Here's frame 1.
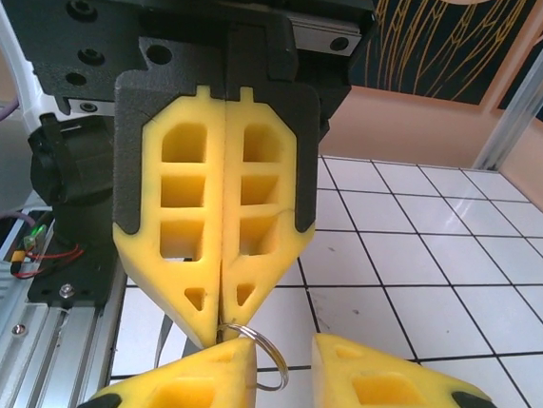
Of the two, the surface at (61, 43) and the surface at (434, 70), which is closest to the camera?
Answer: The surface at (61, 43)
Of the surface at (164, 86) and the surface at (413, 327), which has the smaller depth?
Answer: The surface at (164, 86)
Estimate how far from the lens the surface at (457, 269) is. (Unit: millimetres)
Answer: 510 mm
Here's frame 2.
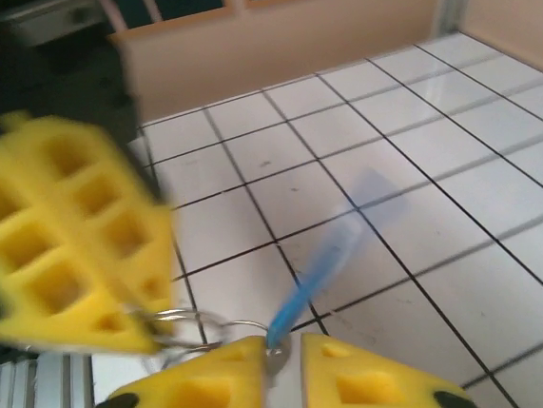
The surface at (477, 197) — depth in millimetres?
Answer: 415 mm
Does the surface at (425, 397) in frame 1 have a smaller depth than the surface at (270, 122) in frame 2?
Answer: Yes
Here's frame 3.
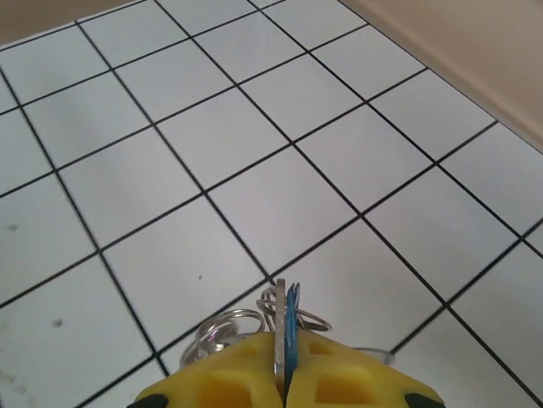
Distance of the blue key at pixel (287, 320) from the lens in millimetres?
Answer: 79 mm
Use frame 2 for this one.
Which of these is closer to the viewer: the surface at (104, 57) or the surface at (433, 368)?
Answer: The surface at (104, 57)
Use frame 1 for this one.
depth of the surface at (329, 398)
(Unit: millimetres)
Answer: 67 mm
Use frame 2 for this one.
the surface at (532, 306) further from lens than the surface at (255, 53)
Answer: No
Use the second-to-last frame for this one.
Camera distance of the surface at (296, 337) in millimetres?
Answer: 323 mm
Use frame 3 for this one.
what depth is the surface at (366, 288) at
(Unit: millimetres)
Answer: 296 mm
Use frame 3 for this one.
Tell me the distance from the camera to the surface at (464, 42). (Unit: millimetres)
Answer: 428 mm
